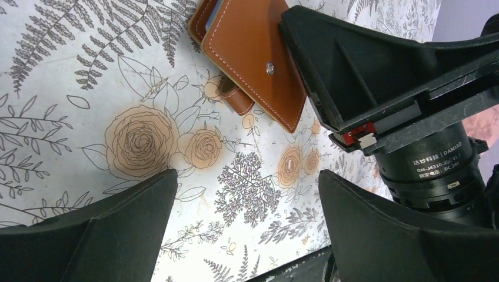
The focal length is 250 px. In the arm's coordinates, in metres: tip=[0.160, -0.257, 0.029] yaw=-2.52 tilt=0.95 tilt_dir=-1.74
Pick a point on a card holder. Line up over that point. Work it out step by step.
Card holder: pixel (241, 42)
Going straight down, the gripper lands at: (212, 161)
Gap right in the image ≈ 0.007 m
Gap up in the image ≈ 0.075 m
Image right, in the arm's axes = (cos(yaw), sin(yaw)) = (cos(-2.52), sin(-2.52)) = (-0.813, -0.582)
Image up, in the arm's axes = (-sin(yaw), cos(yaw)) = (0.582, -0.813)
Move = gap right × image right + gap up × image up = 0.007 × (-0.813, -0.582) + 0.075 × (0.582, -0.813) = (0.038, -0.065) m
Target = tip + move = (0.160, -0.257) + (0.038, -0.065) = (0.198, -0.322) m
Distance to move = √(0.038² + (-0.065)²) = 0.075 m
Lined up to begin with (within 0.02 m)? 0.075 ≥ 0.02, so no
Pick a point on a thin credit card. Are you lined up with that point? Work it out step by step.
Thin credit card: pixel (212, 14)
Going straight down, the gripper lands at: (212, 161)
Gap right in the image ≈ -0.004 m
Gap up in the image ≈ 0.089 m
Image right, in the arm's axes = (cos(yaw), sin(yaw)) = (cos(-2.52), sin(-2.52)) = (-0.813, -0.582)
Image up, in the arm's axes = (-sin(yaw), cos(yaw)) = (0.582, -0.813)
Move = gap right × image right + gap up × image up = -0.004 × (-0.813, -0.582) + 0.089 × (0.582, -0.813) = (0.055, -0.070) m
Target = tip + move = (0.160, -0.257) + (0.055, -0.070) = (0.215, -0.327) m
Distance to move = √(0.055² + (-0.070)²) = 0.089 m
Lined up (within 0.02 m)? 0.089 ≥ 0.02, so no
